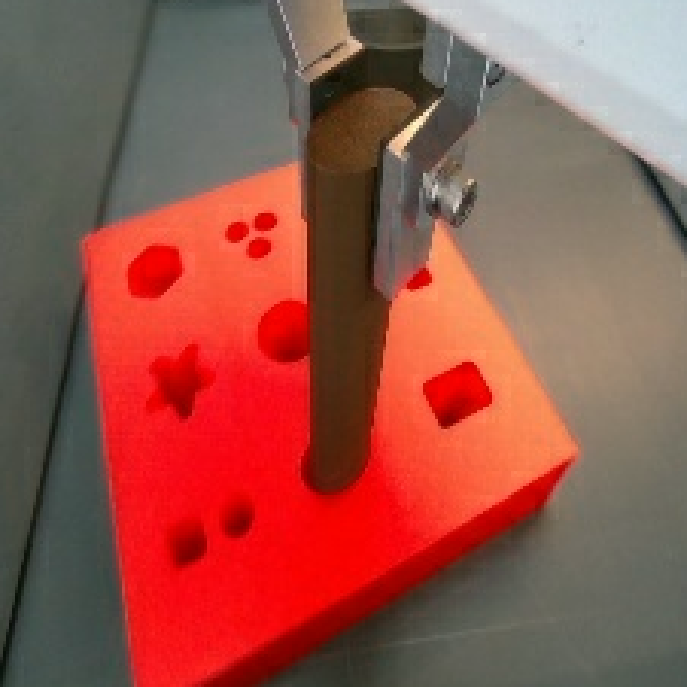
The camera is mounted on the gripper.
Prompt: which one closer to camera, the spot at pixel <341, 421> or the spot at pixel <265, 454>?
Response: The spot at pixel <341, 421>

Prompt: how far away is the spot at pixel <670, 299> from the camera in this shot
(in mm)
Response: 372 millimetres

Prompt: Say which is nearer to the lens: the spot at pixel <439, 600> or the spot at pixel <521, 323>.
Response: The spot at pixel <439, 600>

Prompt: how far is it the spot at pixel <101, 354> to the spot at pixel <439, 600>
(in mm)
Response: 218 millimetres

